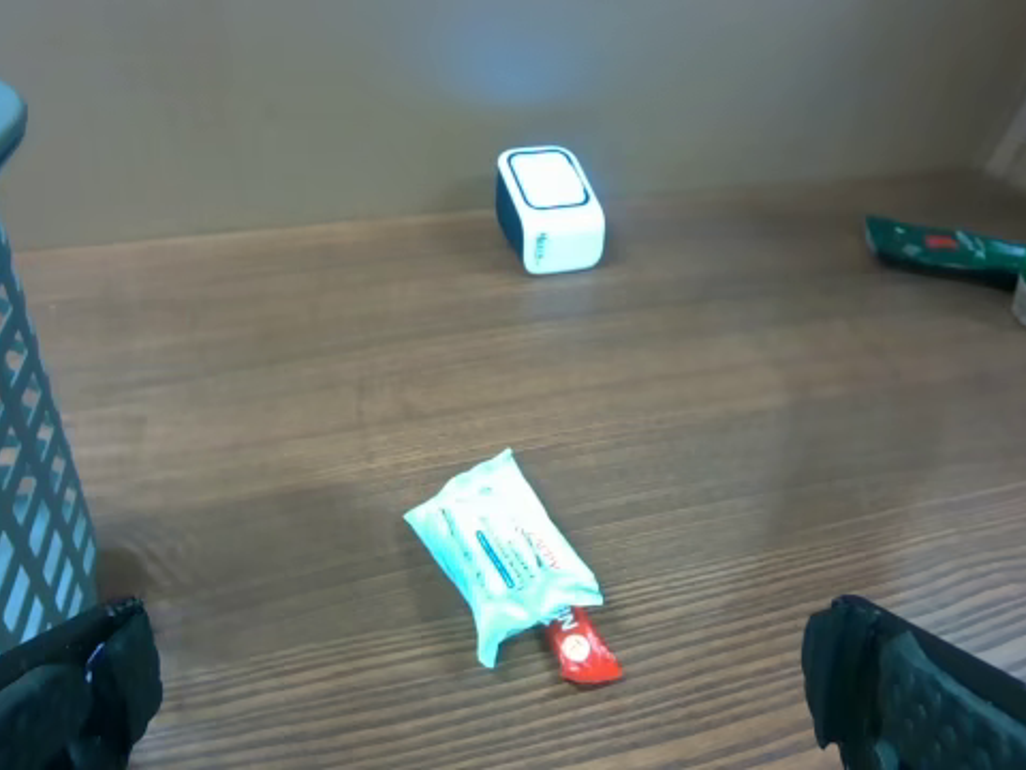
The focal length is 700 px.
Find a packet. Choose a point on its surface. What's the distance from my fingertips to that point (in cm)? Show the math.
Where the fingertips would meet: at (486, 633), depth ~ 9.5 cm
Packet: at (505, 557), depth ~ 40.6 cm
Forward = object depth - fingertip depth = 40.6 - 9.5 = 31.1 cm
Right of the fingertips ~ 0.8 cm
Down from the fingertips ~ 6.5 cm
Distance = sqrt(forward**2 + right**2 + down**2) = sqrt(31.1**2 + 0.8**2 + 6.5**2) = 31.8 cm
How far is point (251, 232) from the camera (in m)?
0.737
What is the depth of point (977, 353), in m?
0.649
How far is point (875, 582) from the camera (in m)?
0.449
